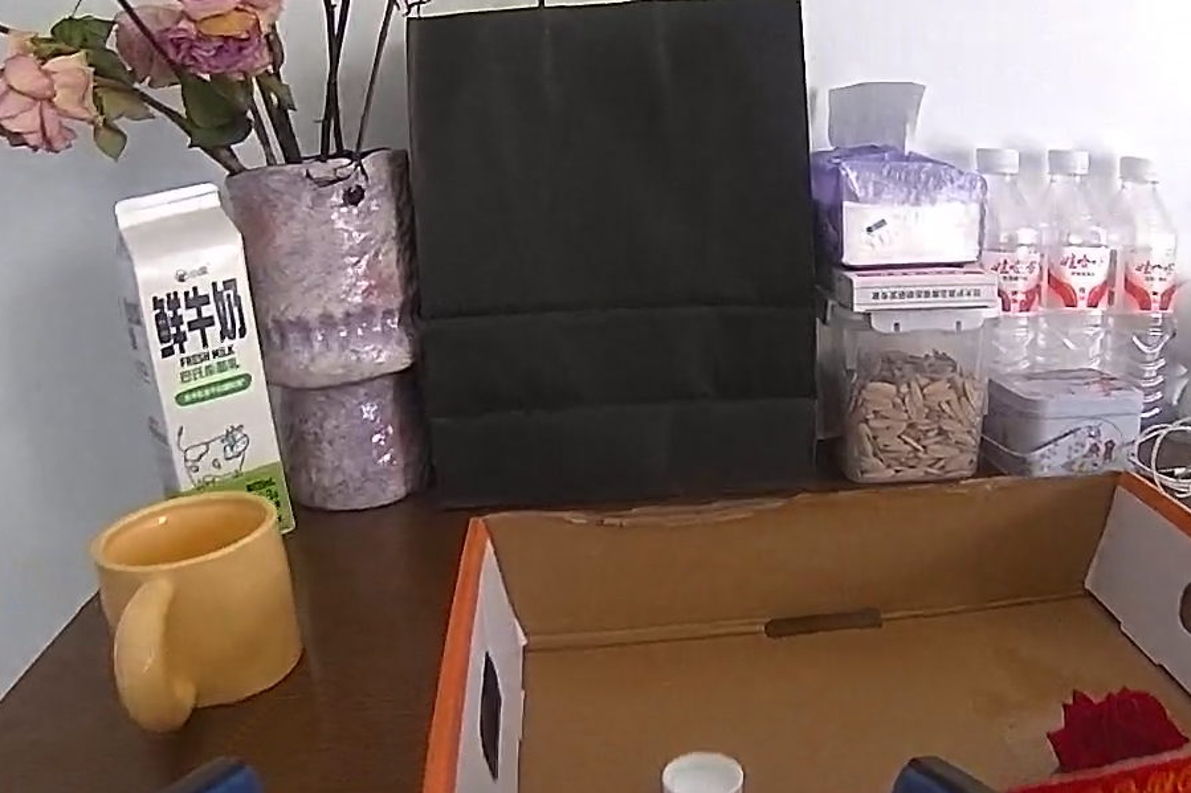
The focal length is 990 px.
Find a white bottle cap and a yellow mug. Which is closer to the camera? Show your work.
White bottle cap: pixel (702, 783), depth ≈ 35.3 cm
Yellow mug: pixel (194, 601), depth ≈ 41.9 cm
Compare the depths: 35.3 < 41.9
Closer to the camera: white bottle cap
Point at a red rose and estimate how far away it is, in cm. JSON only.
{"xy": [1113, 730], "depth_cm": 31.7}
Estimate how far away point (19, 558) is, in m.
0.815
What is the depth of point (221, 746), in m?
0.413
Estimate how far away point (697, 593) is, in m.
0.467
